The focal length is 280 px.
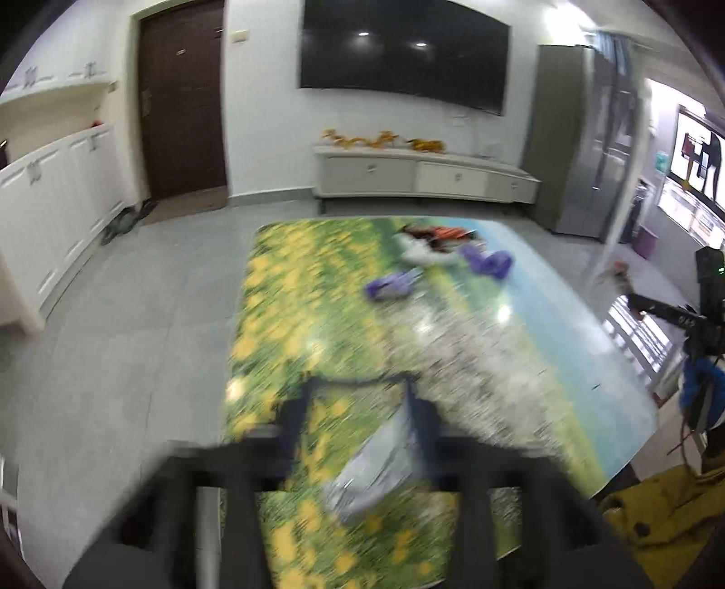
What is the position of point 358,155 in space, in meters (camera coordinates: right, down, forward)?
(-0.003, -0.885, 1.480)

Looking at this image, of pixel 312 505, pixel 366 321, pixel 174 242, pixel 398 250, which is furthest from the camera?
pixel 174 242

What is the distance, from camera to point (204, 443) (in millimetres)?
617

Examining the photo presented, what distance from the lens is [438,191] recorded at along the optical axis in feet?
5.798

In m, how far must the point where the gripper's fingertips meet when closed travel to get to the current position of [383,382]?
0.155

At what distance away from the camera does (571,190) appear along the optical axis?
160.4 cm

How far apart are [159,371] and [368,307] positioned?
2.755ft

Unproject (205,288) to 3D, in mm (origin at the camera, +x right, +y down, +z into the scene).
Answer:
(-677, -76, 1105)

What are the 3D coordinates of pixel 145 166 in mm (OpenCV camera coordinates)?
(-1937, -1268, 1738)

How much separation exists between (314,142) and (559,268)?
5.969ft

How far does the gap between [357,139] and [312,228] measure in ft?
4.636

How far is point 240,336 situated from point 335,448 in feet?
0.569

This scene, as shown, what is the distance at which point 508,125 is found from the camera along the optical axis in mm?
1741

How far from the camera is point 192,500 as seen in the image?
54 millimetres

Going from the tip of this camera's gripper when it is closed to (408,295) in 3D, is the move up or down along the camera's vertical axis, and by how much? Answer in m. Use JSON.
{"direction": "up", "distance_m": 0.049}

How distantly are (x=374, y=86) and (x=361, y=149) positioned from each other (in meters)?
0.473

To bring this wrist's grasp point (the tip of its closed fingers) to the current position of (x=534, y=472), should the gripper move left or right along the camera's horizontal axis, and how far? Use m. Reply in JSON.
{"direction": "right", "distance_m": 0.052}

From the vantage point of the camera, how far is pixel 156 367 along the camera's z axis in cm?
77.5

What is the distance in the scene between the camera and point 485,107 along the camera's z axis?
1559mm

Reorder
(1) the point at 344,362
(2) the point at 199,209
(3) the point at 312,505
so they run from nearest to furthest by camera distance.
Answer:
(3) the point at 312,505
(1) the point at 344,362
(2) the point at 199,209

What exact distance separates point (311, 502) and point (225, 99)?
1986 mm

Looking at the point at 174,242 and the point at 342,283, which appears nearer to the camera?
the point at 342,283

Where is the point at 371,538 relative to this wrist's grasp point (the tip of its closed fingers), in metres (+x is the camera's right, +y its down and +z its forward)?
(0.010, 0.145, 0.029)

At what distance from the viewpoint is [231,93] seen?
1.239 m

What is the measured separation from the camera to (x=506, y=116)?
1.682 meters

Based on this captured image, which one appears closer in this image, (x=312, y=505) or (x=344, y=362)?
(x=312, y=505)

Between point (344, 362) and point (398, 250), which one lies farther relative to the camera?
point (398, 250)
